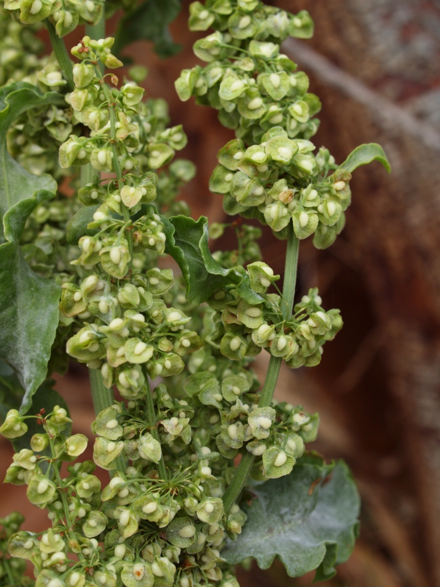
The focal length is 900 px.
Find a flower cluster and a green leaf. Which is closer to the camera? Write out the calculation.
Flower cluster: at (269, 322), depth ≈ 14.3 cm
Green leaf: at (301, 520), depth ≈ 16.4 cm
Compare the depths: 14.3 < 16.4
Closer to the camera: flower cluster
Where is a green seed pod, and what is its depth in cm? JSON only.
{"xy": [85, 346], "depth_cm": 12.9}
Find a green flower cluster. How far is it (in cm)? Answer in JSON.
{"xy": [115, 126], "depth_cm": 13.3}
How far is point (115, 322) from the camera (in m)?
0.13
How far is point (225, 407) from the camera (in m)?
0.15
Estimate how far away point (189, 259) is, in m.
0.14
